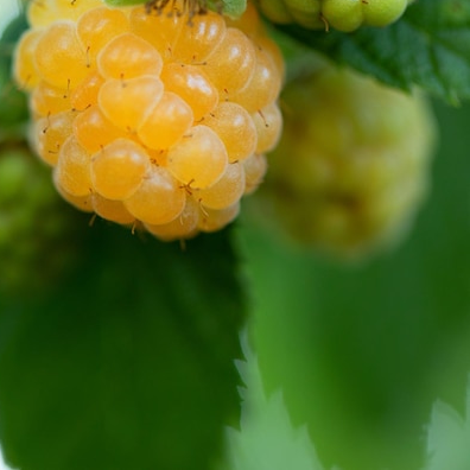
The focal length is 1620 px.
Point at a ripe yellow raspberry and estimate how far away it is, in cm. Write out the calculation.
Pixel: (148, 106)
Edge pixels: (25, 32), (260, 175)
Span in the image = √((260 - 25)² + (175 - 32)²) = 275 px
True span ≈ 2.0 cm
Depth = focal length × true span / span in the image = 1620 × 2.0 / 275 = 11.8 cm
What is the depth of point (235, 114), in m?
0.119
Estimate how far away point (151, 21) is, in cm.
11.8
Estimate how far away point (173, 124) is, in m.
0.116
